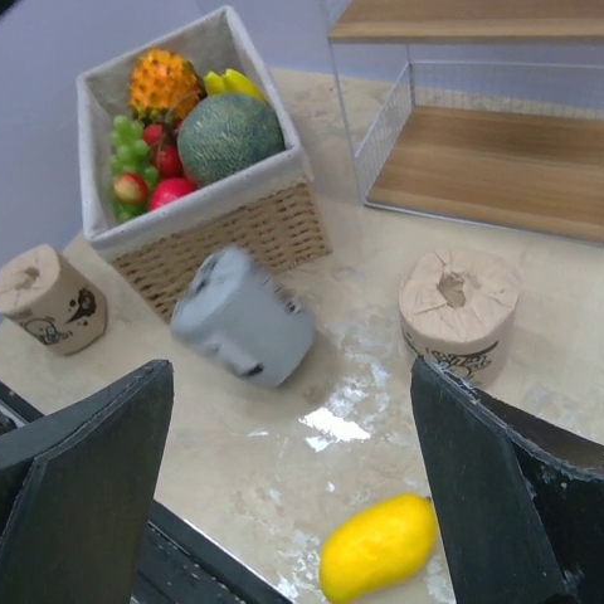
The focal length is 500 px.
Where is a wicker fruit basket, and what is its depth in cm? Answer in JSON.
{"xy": [261, 208], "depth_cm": 55.6}
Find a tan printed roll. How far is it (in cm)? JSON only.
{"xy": [42, 292], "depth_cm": 60.3}
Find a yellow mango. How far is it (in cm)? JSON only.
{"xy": [383, 544], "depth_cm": 41.2}
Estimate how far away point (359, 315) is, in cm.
59.3
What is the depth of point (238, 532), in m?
0.504
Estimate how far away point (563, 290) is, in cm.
53.7
